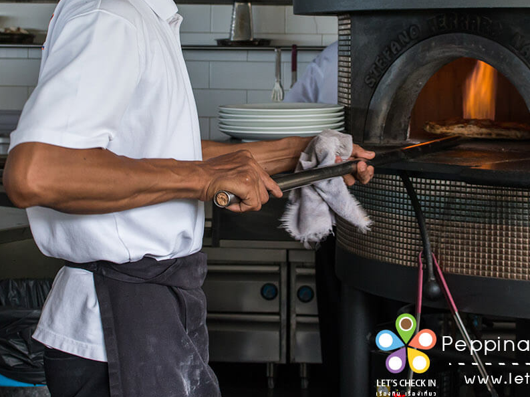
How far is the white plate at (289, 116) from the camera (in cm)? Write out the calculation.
Endpoints: (219, 114), (344, 115)
Real size ≈ 33.0 cm
Size in the image = √((344 - 219)² + (115 - 114)²) = 125 px
Focal length ≈ 920 px
Depth = focal length · real size / size in the image = 920 · 33.0 / 125 = 242.9 cm
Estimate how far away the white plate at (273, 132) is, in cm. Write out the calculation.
Endpoints: (219, 130), (342, 130)
Real size ≈ 32.4 cm
Size in the image = 342 - 219 = 123 px
Depth = focal length · real size / size in the image = 920 · 32.4 / 123 = 242.3 cm
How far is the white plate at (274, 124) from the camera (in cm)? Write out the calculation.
Endpoints: (225, 125), (344, 121)
Real size ≈ 31.4 cm
Size in the image = √((344 - 225)² + (125 - 121)²) = 119 px
Depth = focal length · real size / size in the image = 920 · 31.4 / 119 = 242.8 cm
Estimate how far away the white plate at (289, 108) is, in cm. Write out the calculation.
Endpoints: (218, 108), (343, 108)
Real size ≈ 33.8 cm
Size in the image = 343 - 218 = 125 px
Depth = focal length · real size / size in the image = 920 · 33.8 / 125 = 248.8 cm
